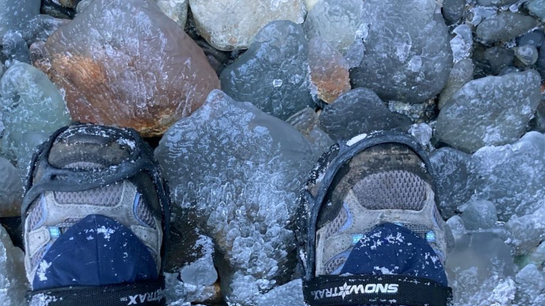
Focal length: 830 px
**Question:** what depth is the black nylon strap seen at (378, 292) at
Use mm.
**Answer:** 602 millimetres.

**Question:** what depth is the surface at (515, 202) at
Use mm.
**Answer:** 710 millimetres.

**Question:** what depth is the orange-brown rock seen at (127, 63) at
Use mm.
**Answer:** 676 millimetres.

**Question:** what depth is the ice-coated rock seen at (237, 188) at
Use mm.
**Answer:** 683 millimetres.

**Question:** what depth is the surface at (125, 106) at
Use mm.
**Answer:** 692 millimetres.

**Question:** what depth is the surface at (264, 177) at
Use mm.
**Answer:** 684 millimetres.

